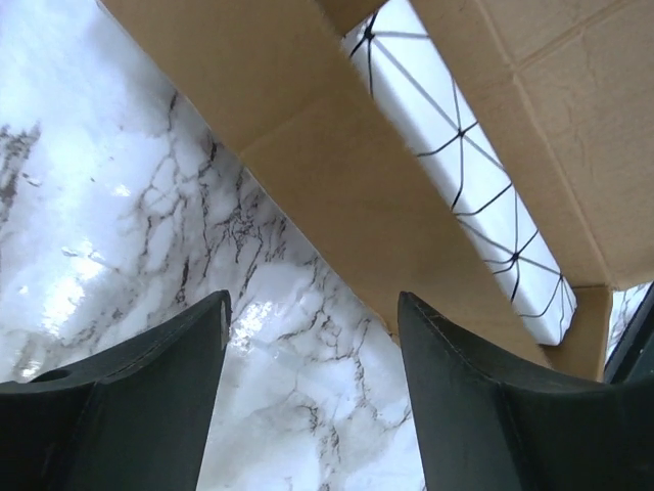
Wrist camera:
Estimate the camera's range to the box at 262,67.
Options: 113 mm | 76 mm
113 mm
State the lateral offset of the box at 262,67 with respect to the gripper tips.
left: 13 mm
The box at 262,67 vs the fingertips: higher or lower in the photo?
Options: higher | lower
higher
